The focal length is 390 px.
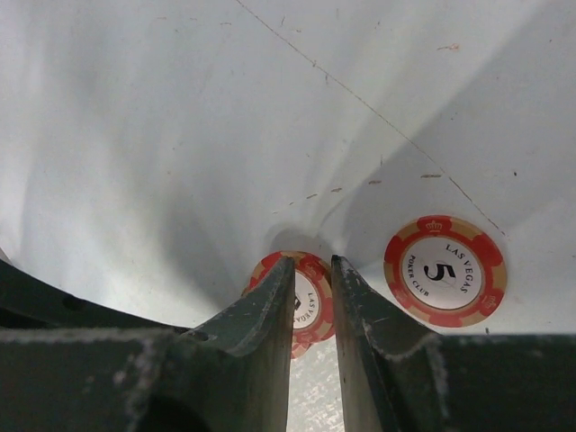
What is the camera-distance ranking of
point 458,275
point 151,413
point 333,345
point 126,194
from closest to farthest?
point 151,413 → point 458,275 → point 333,345 → point 126,194

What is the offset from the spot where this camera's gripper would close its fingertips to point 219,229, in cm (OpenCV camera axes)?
(-4.2, -1.1, 3.3)

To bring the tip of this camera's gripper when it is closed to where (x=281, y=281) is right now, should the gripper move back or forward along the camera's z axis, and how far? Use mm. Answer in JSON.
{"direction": "back", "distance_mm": 38}

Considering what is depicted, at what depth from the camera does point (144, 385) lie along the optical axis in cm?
3.2

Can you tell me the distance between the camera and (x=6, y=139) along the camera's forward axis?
0.897 feet

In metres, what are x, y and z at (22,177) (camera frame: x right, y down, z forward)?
(-0.182, -0.026, 0.277)

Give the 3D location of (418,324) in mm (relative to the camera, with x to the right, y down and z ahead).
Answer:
(27, 23, 79)

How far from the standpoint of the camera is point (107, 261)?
9.79 inches

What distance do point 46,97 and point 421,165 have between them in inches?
8.59

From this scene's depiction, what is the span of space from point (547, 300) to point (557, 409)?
0.100m

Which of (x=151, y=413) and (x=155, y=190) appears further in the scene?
(x=155, y=190)

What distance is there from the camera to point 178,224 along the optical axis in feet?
0.650

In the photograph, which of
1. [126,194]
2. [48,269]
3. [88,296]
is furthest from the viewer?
[48,269]

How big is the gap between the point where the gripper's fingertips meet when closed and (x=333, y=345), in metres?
0.042

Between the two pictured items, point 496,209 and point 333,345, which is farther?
point 333,345

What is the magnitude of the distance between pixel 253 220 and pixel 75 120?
12.8cm

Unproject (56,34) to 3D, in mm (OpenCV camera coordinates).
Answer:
(-120, -94, 208)

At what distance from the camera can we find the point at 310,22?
0.128m

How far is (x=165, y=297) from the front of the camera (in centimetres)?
22.5

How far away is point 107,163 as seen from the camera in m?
0.217

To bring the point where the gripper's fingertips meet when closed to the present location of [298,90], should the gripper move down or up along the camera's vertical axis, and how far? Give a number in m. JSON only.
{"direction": "up", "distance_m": 0.062}

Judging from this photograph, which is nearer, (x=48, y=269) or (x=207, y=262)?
(x=207, y=262)

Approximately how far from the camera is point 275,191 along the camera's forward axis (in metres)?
0.157

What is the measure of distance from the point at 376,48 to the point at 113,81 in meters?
0.135

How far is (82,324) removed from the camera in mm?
155

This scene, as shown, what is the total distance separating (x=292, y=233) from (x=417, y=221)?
5.3 centimetres

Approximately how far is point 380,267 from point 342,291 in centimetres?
4.0
